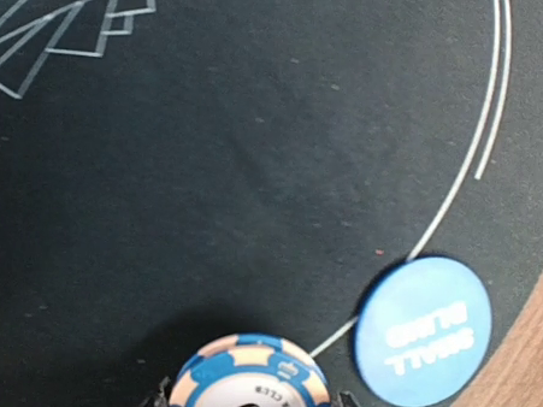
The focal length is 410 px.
Q1. What is the true 3D distance from the surface at column 148, row 245 to the surface at column 299, row 106?
A1. 5.8 cm

Q2. From where this photo was taken, how far away is the surface at column 148, row 245?
A2. 10.9 cm

Q3. Judge whether the surface at column 252, row 12 lies more than 7 cm away from the camera.
A3. yes

Q4. Calculate the distance from the surface at column 491, row 105 to the surface at column 21, row 98.
A4. 15.5 cm

Q5. Please report the distance between the lens and the surface at column 177, row 98.
A5. 11.1 cm

